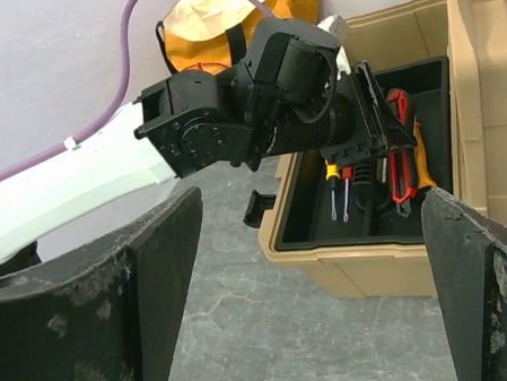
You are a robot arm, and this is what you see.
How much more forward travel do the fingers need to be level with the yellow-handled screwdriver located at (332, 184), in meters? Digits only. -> 0.250
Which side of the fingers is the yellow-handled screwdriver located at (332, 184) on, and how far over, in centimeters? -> 2.6 to the right
